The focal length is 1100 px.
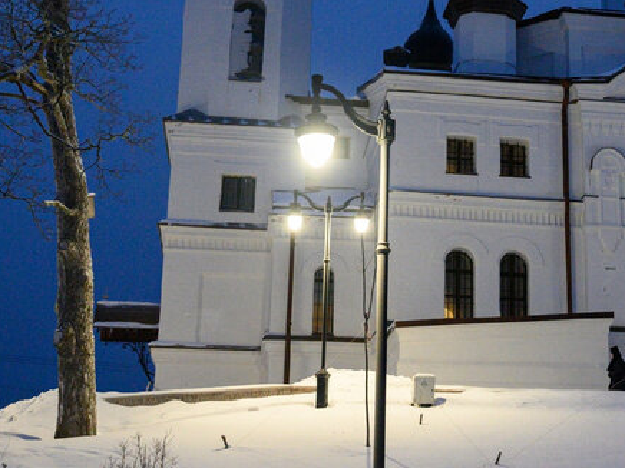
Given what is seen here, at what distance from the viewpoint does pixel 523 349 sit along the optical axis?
2337 cm

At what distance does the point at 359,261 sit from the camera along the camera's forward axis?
2803 centimetres

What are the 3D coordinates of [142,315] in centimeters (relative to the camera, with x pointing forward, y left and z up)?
(3593, 514, -250)

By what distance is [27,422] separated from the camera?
57.0ft

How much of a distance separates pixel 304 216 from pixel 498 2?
26.5 feet

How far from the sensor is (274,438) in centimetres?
1496

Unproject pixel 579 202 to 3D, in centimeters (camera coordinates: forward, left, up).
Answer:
(2753, -682, 79)

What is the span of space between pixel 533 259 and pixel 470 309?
206 centimetres

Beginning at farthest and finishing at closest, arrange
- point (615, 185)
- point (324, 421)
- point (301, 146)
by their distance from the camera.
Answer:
1. point (615, 185)
2. point (324, 421)
3. point (301, 146)

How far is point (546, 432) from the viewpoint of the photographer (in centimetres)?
1530

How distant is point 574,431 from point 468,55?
16.7m

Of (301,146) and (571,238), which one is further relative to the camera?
(571,238)

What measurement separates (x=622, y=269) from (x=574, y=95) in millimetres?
4786

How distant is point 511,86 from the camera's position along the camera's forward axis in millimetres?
28281

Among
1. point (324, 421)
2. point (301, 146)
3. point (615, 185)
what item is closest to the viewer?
point (301, 146)

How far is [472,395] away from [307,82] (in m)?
15.1

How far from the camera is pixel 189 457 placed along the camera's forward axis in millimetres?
13710

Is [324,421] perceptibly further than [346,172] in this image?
No

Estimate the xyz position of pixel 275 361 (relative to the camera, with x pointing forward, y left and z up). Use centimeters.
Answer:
(2751, 80, -307)

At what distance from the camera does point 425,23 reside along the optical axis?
123 ft

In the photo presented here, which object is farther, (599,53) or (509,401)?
(599,53)

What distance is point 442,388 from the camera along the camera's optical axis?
67.0ft

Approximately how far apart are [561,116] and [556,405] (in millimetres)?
12208
